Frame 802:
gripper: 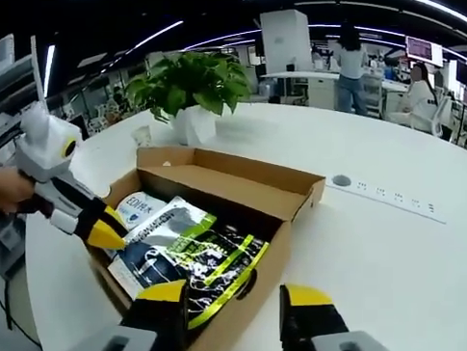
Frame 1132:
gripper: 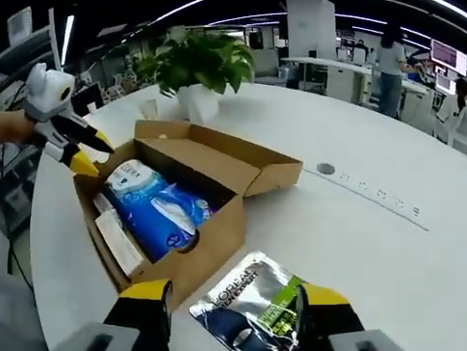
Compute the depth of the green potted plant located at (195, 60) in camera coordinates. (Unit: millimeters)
521 mm
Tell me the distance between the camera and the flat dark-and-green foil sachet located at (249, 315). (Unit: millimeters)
186 mm
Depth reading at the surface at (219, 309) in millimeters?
194 mm
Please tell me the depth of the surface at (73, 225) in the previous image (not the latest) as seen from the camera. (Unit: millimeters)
160 mm
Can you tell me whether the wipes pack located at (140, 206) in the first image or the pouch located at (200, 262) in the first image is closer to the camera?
The pouch
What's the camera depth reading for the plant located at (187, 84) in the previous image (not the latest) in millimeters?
513 mm
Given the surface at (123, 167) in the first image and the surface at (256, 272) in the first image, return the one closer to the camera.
The surface at (256, 272) in the first image
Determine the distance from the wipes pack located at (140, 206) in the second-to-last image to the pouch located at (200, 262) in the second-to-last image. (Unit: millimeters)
154 mm
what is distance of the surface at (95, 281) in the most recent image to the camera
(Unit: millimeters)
221 mm
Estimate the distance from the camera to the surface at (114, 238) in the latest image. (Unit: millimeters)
207 mm
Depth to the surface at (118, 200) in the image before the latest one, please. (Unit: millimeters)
318 mm
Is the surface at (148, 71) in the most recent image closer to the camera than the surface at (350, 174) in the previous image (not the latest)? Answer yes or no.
No
